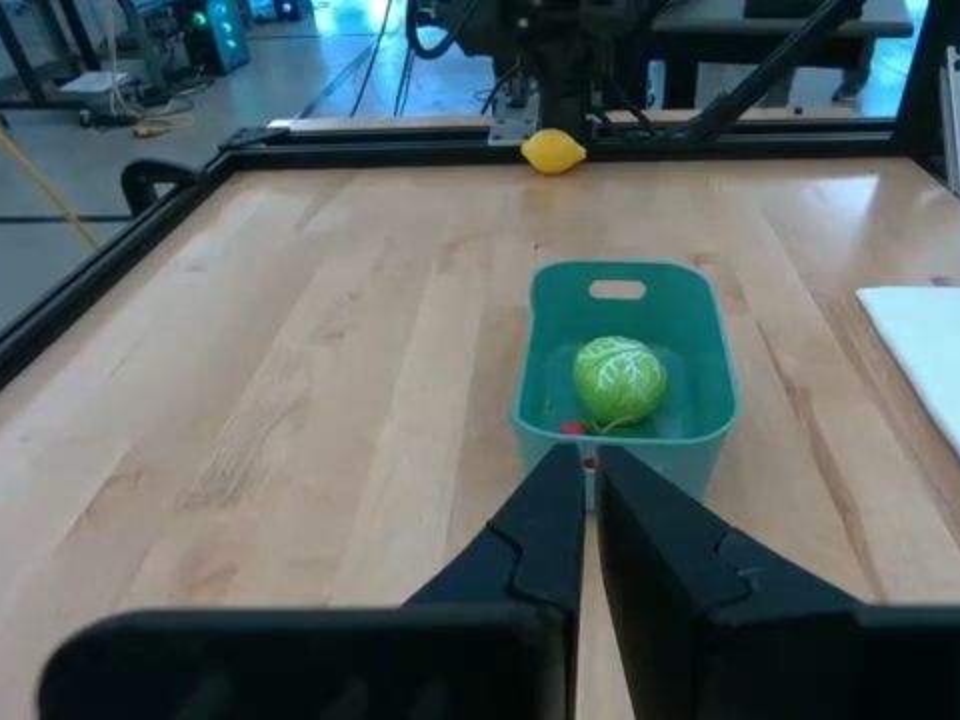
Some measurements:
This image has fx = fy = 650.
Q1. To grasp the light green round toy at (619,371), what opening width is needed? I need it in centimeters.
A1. 4.3 centimeters

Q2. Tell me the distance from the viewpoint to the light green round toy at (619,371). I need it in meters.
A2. 0.329 meters

